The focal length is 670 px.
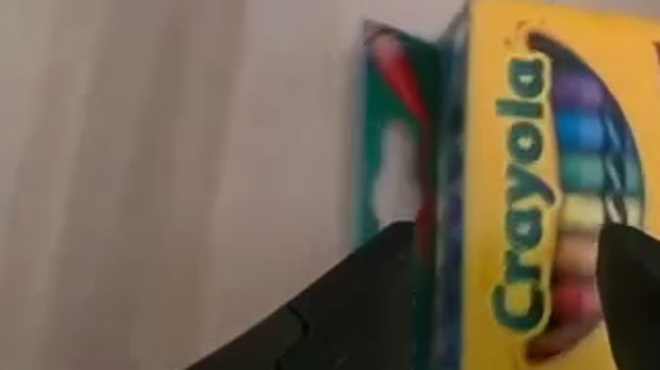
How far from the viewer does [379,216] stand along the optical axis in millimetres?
139

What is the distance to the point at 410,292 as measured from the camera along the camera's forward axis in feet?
0.309

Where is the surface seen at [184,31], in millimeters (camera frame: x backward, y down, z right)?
(-142, -32, -29)

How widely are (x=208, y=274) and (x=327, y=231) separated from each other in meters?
0.024

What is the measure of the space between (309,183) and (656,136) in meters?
0.070

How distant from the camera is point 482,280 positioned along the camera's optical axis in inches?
4.49

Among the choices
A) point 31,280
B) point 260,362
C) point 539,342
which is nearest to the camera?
point 260,362

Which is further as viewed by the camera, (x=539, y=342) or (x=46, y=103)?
(x=46, y=103)

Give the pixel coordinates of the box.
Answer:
(652, 196)

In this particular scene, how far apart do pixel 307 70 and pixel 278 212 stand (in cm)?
3.0

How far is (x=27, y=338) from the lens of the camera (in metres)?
0.132

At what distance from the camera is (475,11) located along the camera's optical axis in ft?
0.399

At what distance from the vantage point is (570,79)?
0.120 m

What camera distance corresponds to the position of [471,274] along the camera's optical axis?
0.374ft

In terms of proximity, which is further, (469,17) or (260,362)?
(469,17)

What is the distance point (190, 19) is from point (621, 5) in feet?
0.329

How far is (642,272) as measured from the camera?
0.081 metres

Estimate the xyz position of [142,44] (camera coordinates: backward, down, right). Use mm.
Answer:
(-141, -29, -37)
